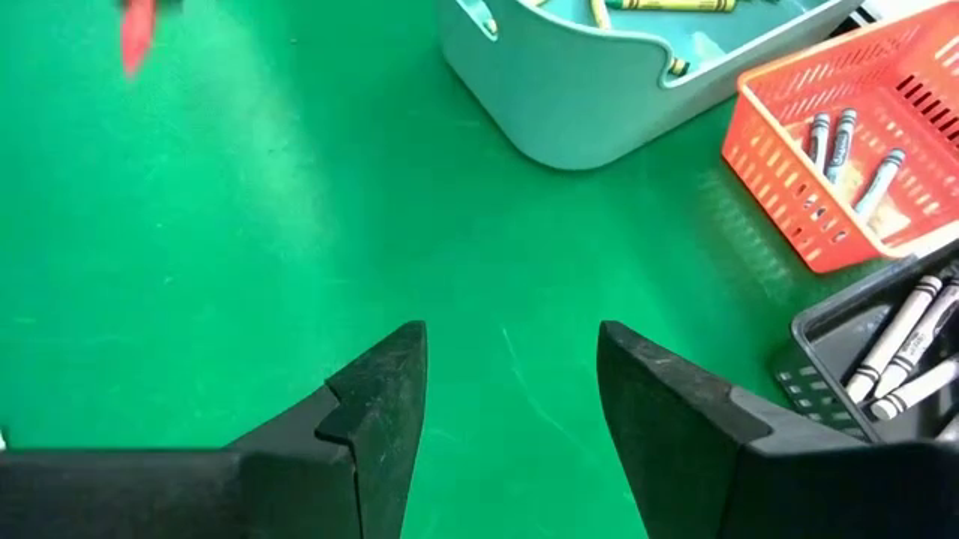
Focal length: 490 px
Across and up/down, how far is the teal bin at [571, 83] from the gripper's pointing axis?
3.0 cm right, 5.5 cm up.
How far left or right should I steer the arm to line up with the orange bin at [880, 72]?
23.8 cm right.
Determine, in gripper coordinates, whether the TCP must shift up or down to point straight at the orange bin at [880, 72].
Up.
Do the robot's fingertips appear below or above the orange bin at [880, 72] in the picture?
Below.
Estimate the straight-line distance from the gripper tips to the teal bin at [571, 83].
14.1 cm.
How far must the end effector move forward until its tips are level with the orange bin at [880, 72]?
22.5 cm.
